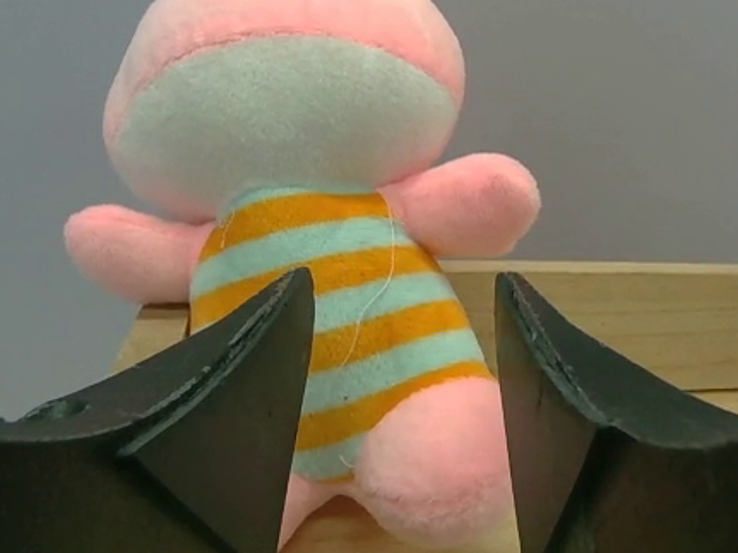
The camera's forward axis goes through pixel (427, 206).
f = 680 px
Prompt: Report x, y, z in cm for the upper-centre striped doll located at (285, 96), relative to the camera, with axes x right, y down, z forward.
Response: [-3.7, -2.8, 17.5]

Prompt: Where does the striped outfit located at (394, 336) lie, in cm, relative to the point between the gripper's closed fingertips? Use camera axes x right, y down, z forward.
Response: [-0.4, 1.6, 2.3]

